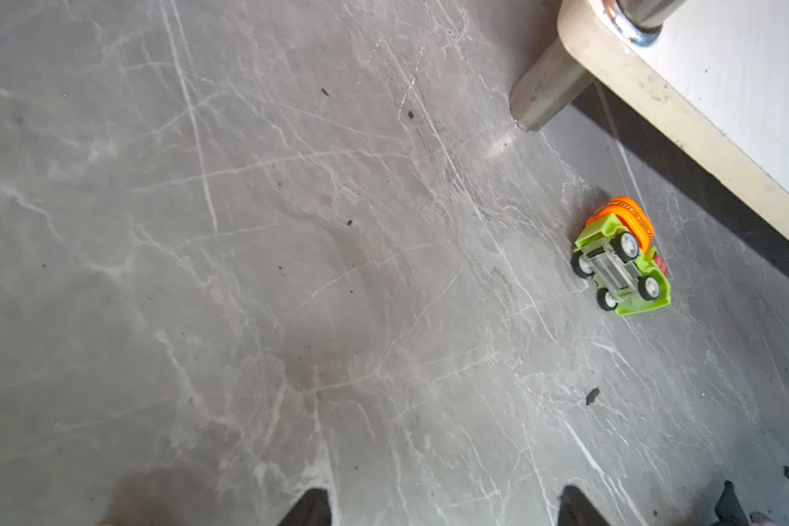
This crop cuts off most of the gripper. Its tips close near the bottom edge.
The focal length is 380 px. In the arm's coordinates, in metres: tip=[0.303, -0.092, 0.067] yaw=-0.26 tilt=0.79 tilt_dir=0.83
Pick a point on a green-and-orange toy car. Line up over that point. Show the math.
Green-and-orange toy car: at (615, 257)
Spot straight below the gripper: (376, 467)
Gap right in the picture ≈ 0.106 m
Gap up in the picture ≈ 0.082 m
Picture right, in the arm's axes = (cos(yaw), sin(yaw)) = (cos(-0.26), sin(-0.26)) = (0.966, -0.257)
Picture up, in the arm's axes = (-sin(yaw), cos(yaw)) = (0.257, 0.966)
Move = gap right × picture right + gap up × picture up = 0.106 × (0.966, -0.257) + 0.082 × (0.257, 0.966) = (0.123, 0.052) m
Goal = tip + move = (0.303, -0.092) + (0.123, 0.052) = (0.426, -0.040) m
Distance to move = √(0.123² + 0.052²) = 0.134 m
Lined up before moving (within 0.02 m)? 0.134 ≥ 0.02, so no
